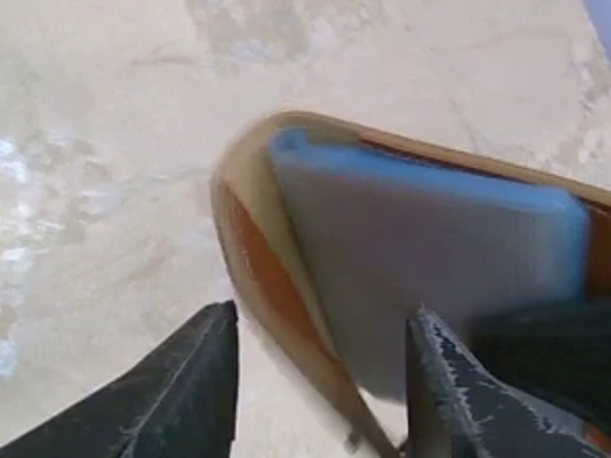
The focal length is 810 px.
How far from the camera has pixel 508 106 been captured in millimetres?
568

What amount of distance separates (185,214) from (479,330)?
23.4 cm

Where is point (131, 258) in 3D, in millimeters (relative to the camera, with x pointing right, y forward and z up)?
(-77, 365, -13)

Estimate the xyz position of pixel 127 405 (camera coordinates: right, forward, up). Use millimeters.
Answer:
(-21, 99, -21)

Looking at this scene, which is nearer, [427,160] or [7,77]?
[427,160]

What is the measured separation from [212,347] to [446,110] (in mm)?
424

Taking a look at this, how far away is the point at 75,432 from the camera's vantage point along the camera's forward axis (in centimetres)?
9.1

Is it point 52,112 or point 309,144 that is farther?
point 52,112

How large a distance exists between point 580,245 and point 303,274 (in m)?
0.062

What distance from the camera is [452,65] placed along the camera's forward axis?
0.538 metres

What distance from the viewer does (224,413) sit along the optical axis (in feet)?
0.445

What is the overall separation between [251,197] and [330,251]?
0.070ft

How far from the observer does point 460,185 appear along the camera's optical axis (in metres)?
0.153

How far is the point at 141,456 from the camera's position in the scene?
8.5 centimetres

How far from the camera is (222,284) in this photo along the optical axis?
392 mm

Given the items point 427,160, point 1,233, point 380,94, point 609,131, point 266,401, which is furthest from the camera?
point 609,131

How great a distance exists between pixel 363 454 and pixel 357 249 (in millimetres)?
273

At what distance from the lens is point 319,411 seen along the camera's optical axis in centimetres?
41.2

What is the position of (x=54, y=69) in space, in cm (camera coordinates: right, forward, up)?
(-11.0, 36.2, 7.1)

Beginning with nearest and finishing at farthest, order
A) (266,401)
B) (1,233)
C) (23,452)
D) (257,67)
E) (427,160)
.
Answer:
1. (23,452)
2. (427,160)
3. (1,233)
4. (266,401)
5. (257,67)

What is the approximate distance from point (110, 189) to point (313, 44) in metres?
0.159

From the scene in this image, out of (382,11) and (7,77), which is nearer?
(7,77)

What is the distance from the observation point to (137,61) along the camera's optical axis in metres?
0.389
